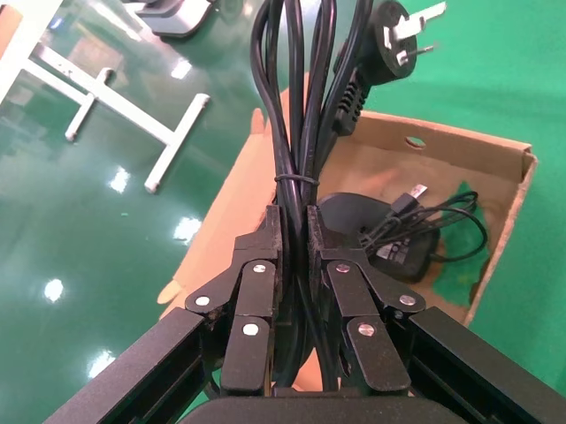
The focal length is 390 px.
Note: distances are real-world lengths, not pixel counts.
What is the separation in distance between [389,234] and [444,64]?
7.03 inches

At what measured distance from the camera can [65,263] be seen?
1.808 ft

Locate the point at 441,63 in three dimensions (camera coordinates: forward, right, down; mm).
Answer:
(361, 147, -138)

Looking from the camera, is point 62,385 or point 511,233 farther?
point 62,385

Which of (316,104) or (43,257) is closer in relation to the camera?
(316,104)

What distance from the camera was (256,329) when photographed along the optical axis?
0.09m

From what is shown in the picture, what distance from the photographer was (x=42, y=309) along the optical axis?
54.2 centimetres

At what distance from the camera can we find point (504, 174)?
29.3cm

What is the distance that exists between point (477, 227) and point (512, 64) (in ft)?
0.48

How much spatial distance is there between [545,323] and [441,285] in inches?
2.70

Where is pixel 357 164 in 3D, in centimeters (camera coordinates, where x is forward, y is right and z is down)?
(36.4, 7.0, -4.4)

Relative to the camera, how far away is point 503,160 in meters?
0.28

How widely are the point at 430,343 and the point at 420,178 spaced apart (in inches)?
10.02

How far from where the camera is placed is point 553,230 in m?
0.28

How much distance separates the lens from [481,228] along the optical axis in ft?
0.95

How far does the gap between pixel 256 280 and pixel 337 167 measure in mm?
275

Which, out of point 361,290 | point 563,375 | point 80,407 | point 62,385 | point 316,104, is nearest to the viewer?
point 80,407

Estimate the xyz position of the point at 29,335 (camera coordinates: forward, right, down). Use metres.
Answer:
(0.538, -0.366, 0.178)

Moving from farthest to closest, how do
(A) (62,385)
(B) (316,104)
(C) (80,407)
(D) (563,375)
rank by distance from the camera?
(A) (62,385)
(D) (563,375)
(B) (316,104)
(C) (80,407)

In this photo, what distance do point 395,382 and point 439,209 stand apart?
0.24 metres

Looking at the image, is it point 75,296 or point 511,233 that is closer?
point 511,233

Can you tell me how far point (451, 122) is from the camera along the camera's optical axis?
34.0 cm

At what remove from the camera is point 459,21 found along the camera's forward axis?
1.199ft
